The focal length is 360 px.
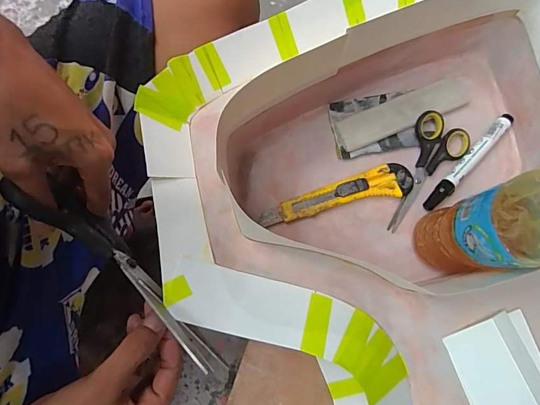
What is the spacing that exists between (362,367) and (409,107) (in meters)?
0.28

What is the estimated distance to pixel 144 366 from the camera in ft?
1.02

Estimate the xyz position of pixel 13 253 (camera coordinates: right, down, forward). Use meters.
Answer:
(-0.227, 0.045, 0.323)

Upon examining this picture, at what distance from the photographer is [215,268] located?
0.30 m

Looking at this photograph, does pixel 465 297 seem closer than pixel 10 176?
No

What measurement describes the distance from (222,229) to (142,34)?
0.743ft

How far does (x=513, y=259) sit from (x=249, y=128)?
0.806 ft

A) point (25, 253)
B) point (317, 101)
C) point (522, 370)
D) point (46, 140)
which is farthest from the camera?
point (317, 101)

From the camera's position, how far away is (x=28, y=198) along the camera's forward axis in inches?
10.19

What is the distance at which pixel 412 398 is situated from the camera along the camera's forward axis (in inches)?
11.15

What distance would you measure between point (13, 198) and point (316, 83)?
0.27 meters

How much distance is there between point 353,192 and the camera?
383 mm

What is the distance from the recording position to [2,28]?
0.23 metres

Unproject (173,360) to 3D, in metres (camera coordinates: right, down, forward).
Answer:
(-0.073, 0.120, 0.277)

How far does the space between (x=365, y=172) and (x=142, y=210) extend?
0.43 m

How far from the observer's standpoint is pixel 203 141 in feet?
1.07

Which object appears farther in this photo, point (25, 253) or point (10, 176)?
point (25, 253)

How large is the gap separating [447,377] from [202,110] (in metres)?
0.30

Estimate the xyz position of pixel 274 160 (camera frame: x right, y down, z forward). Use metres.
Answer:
(0.005, -0.048, 0.406)

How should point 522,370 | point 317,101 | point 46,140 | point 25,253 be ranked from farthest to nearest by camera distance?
point 317,101 > point 25,253 > point 522,370 > point 46,140

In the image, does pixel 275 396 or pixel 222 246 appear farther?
pixel 275 396

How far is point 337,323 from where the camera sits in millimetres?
287

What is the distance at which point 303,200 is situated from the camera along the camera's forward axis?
1.267 ft
